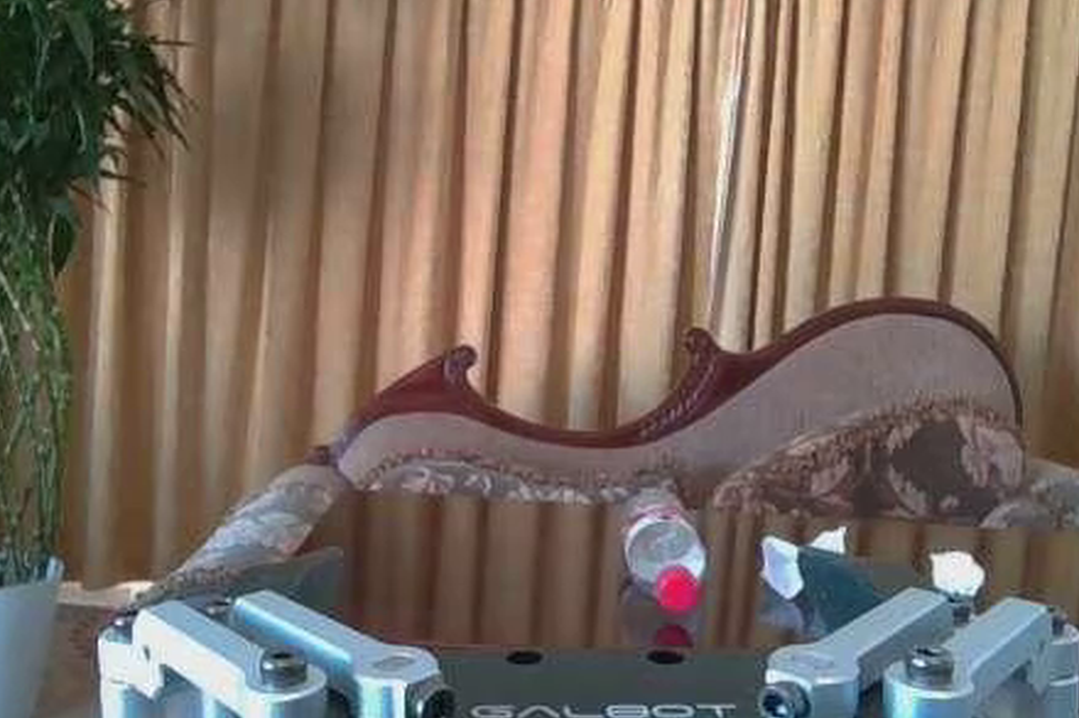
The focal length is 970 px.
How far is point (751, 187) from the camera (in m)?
2.84
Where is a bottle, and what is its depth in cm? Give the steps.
Pixel: (663, 552)
Endpoints: (624, 552), (702, 548)
Apparent size = sqrt((702 - 624)**2 + (552 - 548)**2) = 78 px
Real size ~ 6.8 cm
Distance from the camera = focal length * real size / apparent size = 970 * 6.8 / 78 = 84.6 cm
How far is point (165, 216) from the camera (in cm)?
276.2
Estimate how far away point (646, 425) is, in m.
2.33
